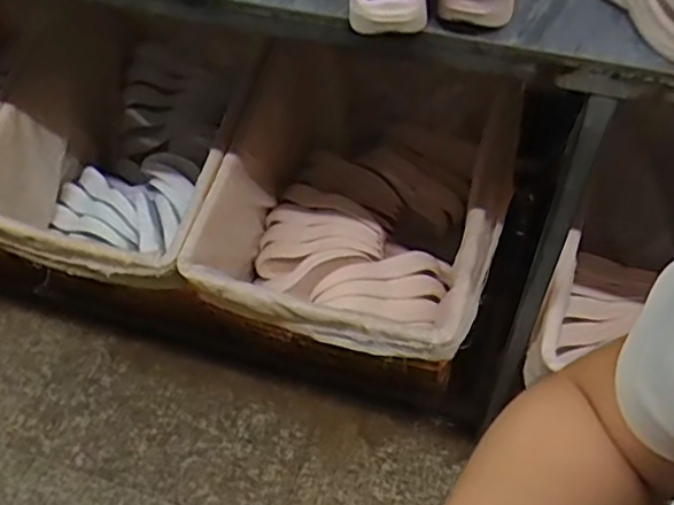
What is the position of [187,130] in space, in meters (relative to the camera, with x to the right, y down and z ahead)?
(-0.356, -0.291, 1.602)

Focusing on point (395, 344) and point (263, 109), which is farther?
point (263, 109)

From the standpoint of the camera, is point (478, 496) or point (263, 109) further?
point (263, 109)

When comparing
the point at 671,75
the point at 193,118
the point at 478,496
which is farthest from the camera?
the point at 193,118

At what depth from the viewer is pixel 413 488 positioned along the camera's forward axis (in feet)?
4.528

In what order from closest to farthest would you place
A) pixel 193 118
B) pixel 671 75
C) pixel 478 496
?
1. pixel 478 496
2. pixel 671 75
3. pixel 193 118

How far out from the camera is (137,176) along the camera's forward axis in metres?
1.635

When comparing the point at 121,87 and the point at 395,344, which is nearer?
the point at 395,344

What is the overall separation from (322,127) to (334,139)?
38 mm

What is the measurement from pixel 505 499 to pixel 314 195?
43.47 inches

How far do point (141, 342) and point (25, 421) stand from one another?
0.299 metres

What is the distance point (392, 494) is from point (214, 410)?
0.433 metres

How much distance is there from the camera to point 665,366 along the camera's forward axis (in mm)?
278

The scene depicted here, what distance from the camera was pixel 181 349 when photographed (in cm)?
160.9

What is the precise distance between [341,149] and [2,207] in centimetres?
70.0

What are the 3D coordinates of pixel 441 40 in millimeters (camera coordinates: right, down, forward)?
(111, -225, 714)

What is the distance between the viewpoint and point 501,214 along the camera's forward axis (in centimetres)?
127.6

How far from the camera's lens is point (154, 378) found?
1.549 meters

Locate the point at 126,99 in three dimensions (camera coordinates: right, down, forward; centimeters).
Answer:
(-51.7, -37.7, 165.6)

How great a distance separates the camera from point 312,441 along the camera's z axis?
1.432m

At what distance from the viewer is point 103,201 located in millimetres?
1454

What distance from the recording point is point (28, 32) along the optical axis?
5.049 ft

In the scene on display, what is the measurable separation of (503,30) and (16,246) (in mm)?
946
